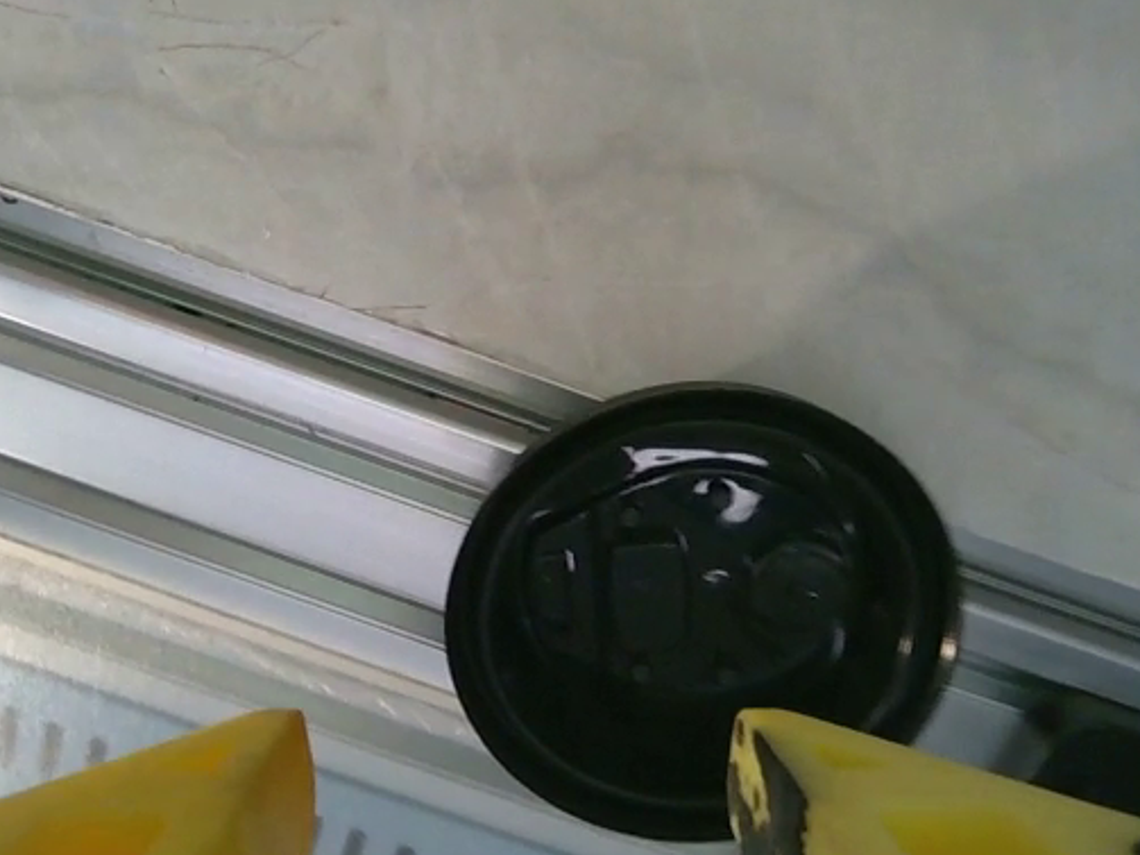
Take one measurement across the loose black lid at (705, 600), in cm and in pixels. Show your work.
True size: about 9.0 cm
Edges: (471, 723), (919, 488)
Size in pixels = sqrt((919 - 471)^2 + (723 - 488)^2) = 506 px
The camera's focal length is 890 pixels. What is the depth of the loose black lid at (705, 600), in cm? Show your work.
Distance from the camera = focal length * true size / size in pixels = 890 * 9.0 / 506 = 15.8 cm
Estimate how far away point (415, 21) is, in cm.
15.3
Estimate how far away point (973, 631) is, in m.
0.175
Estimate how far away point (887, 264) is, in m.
0.156
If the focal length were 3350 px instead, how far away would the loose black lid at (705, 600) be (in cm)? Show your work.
Distance from the camera = focal length * true size / size in pixels = 3350 * 9.0 / 506 = 59.6 cm
